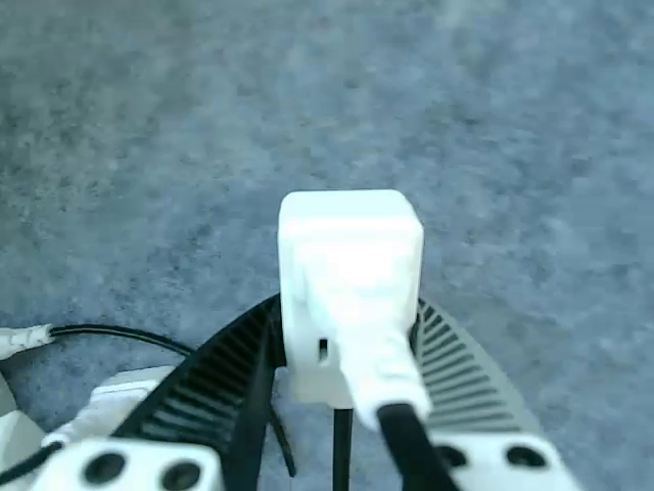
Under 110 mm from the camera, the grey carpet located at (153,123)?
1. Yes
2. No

2. No

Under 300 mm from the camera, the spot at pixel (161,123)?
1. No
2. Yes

2. Yes

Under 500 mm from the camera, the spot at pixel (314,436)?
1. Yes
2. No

1. Yes

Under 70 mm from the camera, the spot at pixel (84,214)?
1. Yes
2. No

2. No

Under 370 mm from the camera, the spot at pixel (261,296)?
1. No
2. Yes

2. Yes

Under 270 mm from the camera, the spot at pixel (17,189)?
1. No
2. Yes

2. Yes

